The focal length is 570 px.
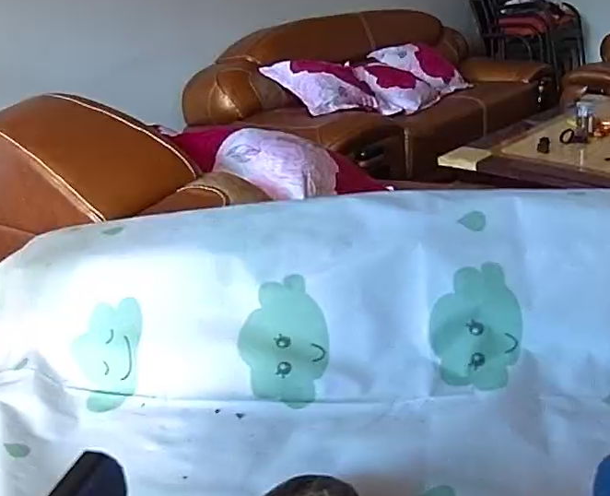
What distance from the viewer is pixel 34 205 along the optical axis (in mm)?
1144

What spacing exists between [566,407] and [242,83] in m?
2.398

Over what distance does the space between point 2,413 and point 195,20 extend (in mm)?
2631

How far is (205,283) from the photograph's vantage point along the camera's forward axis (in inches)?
11.25

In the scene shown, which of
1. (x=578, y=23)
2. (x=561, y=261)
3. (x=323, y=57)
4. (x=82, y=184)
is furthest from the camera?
(x=578, y=23)

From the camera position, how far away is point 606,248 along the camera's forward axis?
243 millimetres

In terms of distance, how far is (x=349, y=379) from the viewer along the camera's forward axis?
0.257 m

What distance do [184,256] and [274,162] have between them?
40.72 inches

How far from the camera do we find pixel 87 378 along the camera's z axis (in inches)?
11.24

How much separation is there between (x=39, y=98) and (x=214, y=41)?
5.100 feet

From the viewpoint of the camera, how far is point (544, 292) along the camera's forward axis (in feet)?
0.807

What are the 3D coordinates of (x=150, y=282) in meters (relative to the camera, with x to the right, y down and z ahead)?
(-0.083, 0.017, 0.293)

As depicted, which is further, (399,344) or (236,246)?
(236,246)

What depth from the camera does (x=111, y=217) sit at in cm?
102.8

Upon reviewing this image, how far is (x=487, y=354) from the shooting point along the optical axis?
0.816 feet

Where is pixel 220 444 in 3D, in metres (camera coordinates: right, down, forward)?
(-0.038, 0.086, 0.237)

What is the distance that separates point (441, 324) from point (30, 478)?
0.667 feet

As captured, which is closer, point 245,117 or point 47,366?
point 47,366

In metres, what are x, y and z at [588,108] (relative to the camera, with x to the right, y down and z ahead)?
(0.951, -0.495, 1.711)

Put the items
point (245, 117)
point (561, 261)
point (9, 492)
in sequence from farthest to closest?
point (245, 117) → point (561, 261) → point (9, 492)

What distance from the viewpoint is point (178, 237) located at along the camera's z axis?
1.007 ft

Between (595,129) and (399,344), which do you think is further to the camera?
(595,129)

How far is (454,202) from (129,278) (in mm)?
177
